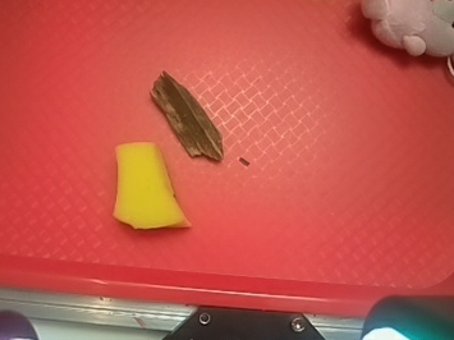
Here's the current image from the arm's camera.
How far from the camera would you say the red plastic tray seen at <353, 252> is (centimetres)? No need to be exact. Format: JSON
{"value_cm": 28}
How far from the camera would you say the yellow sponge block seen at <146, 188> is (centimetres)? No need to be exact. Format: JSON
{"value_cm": 26}
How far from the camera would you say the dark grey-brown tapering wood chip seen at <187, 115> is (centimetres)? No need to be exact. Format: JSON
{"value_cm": 27}
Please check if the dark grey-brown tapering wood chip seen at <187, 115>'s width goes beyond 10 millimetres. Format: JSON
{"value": true}
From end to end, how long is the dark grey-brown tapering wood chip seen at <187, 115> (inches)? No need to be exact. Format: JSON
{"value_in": 3}
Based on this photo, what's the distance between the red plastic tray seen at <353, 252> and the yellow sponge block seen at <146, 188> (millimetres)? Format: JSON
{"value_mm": 145}
